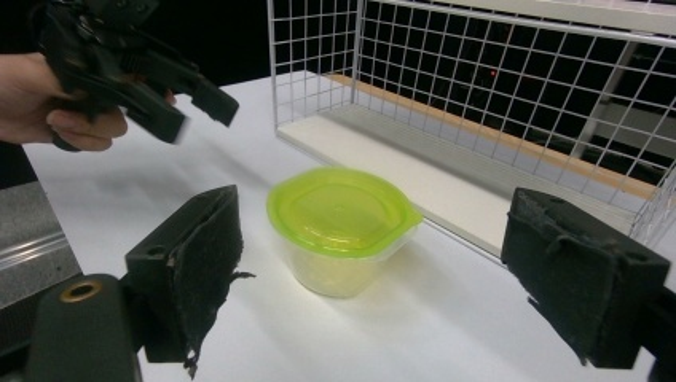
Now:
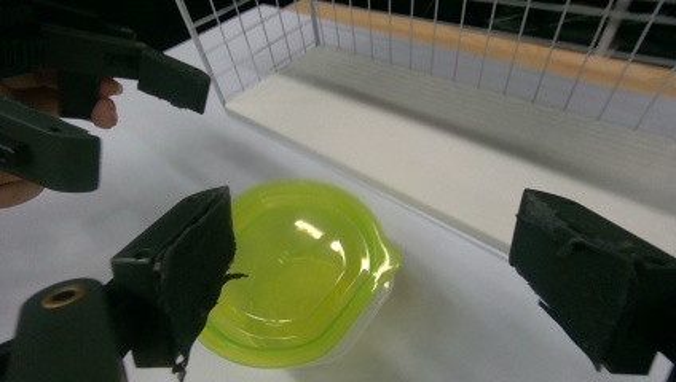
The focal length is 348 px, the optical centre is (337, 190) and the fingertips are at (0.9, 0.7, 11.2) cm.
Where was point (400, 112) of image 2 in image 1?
[415, 156]
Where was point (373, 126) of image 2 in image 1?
[394, 161]
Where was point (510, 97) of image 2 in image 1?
[496, 160]
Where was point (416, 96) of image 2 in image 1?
[428, 148]
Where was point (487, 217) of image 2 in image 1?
[481, 228]
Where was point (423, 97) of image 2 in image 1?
[433, 150]
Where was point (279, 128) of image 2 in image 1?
[321, 149]
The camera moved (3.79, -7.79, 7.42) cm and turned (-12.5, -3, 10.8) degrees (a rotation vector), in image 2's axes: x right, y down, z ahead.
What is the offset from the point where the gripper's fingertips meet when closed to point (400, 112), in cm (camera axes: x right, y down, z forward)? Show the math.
Same point in image 1: (415, 156)
Lens distortion: small
Corrected for the turn = (415, 156) rotated by (12.5, 3, -10.8) degrees = (423, 59)
Disparity in y = 59 − 112 = -53 px
Pixels from centre = 59 − 190 = -131 px
Depth = (focal length × move down − pixels from centre × move ahead) / disparity = (348 × (-7.79) − (-131) × 7.42) / (-53) = (-2710.92 − (-972.02)) / (-53) = -1738.9 / (-53) = 32.8 cm
Right of the camera = (x − centre x) × depth / focal length = (400 − 337) × 32.8 / 348 = 5.9 cm
Down from the camera = (y − centre y) × depth / focal length = (112 − 190) × 32.8 / 348 = -7.4 cm
From the fingertips = (right, down, depth) − fingertips = (5.9, -7.4, 32.8) − (0.9, 0.7, 11.2) = (5.0, -8.1, 21.6) cm
Between the fingers? no
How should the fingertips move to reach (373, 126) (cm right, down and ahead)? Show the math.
Same point in image 1: (394, 161)
Lens distortion: small
Corrected for the turn = (394, 161) rotated by (12.5, 3, -10.8) degrees = (402, 69)
Disparity in y = 69 − 126 = -57 px
Pixels from centre = 69 − 190 = -121 px
Depth = (focal length × move down − pixels from centre × move ahead) / disparity = (348 × (-7.79) − (-121) × 7.42) / (-57) = (-2710.92 − (-897.82)) / (-57) = -1813.1 / (-57) = 31.8 cm
Right of the camera = (x − centre x) × depth / focal length = (373 − 337) × 31.8 / 348 = 3.3 cm
Down from the camera = (y − centre y) × depth / focal length = (126 − 190) × 31.8 / 348 = -5.8 cm
From the fingertips = (right, down, depth) − fingertips = (3.3, -5.8, 31.8) − (0.9, 0.7, 11.2) = (2.4, -6.5, 20.6) cm
Between the fingers? no
